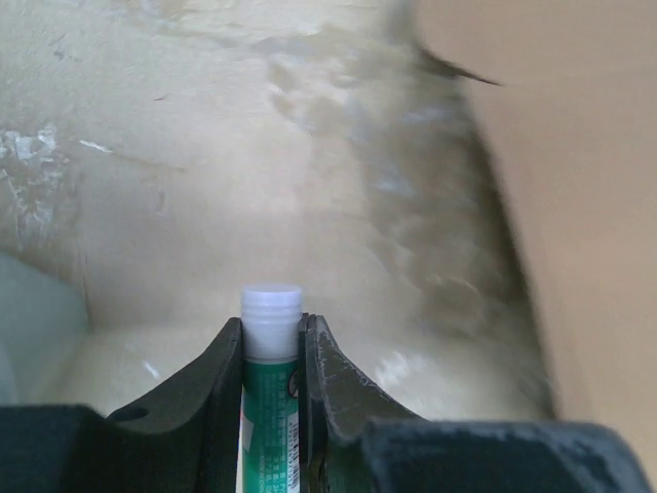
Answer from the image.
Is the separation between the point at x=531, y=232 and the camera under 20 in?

yes

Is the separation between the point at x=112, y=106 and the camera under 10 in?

yes

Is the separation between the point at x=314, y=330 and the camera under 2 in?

no

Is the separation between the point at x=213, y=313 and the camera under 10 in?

yes

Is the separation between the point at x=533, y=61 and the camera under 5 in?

no

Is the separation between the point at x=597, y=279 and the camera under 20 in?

yes

